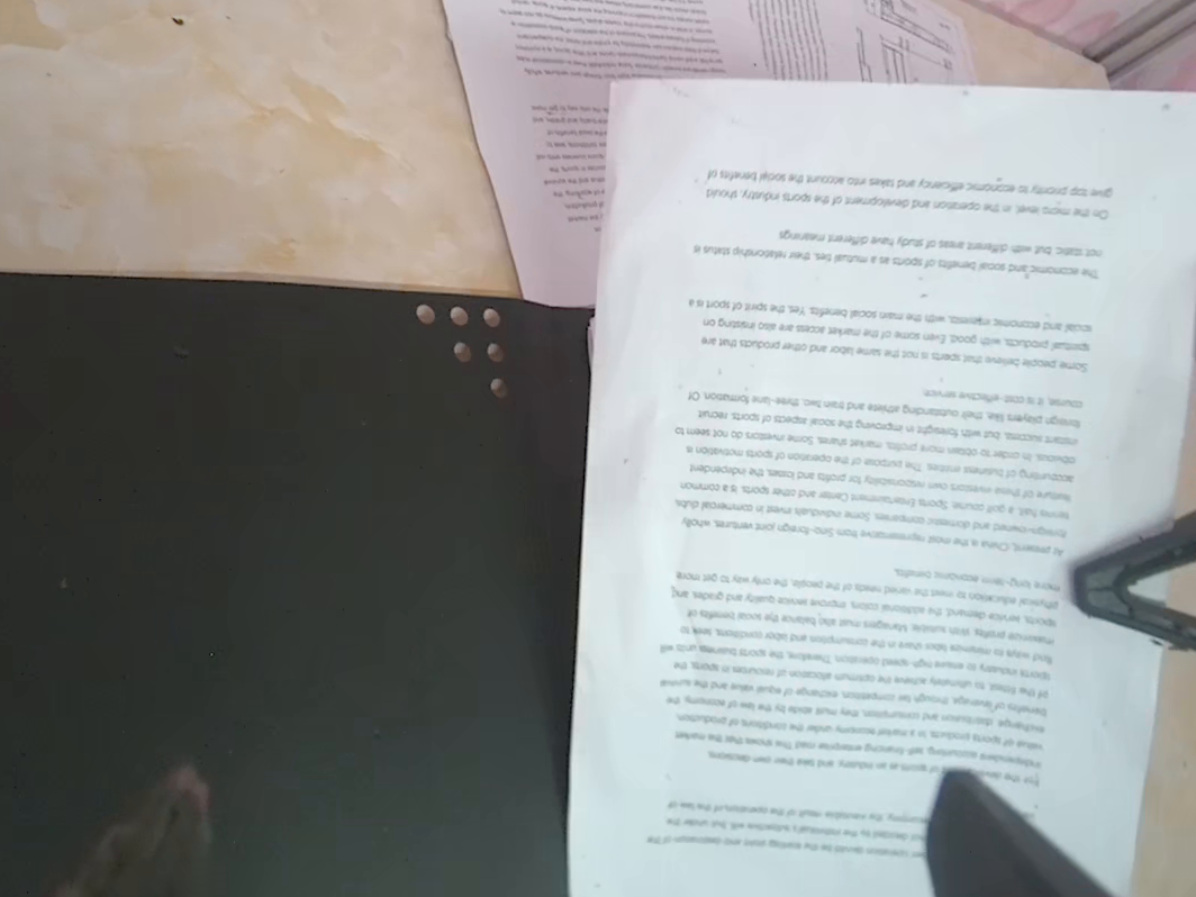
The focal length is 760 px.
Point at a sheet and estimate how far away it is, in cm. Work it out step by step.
Position in the image: (898, 283)
Endpoints: (586, 499), (1134, 532)
Size in the image = √((1134 - 586)² + (532 - 499)²) = 549 px
True size ≈ 19.9 cm
Depth = focal length · true size / size in the image = 760 · 19.9 / 549 = 27.5 cm
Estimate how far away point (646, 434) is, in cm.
27.7
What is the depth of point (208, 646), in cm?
24.9
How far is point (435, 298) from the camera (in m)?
0.320
